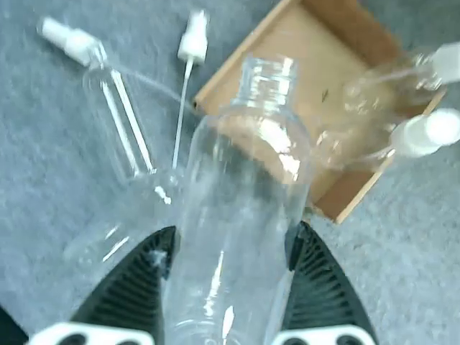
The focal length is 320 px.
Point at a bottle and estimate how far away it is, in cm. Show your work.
Location: (248, 175)
Edge pixels: (184, 193), (301, 214)
Apparent span = √((301 - 184)² + (214 - 193)²) = 119 px
Physical span ≈ 4.9 cm
Depth = focal length · physical span / apparent span = 320 · 4.9 / 119 = 13.2 cm
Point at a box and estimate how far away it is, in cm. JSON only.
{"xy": [334, 37], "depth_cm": 30.3}
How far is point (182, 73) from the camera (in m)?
0.281
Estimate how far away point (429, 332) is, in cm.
31.7
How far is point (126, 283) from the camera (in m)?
0.090
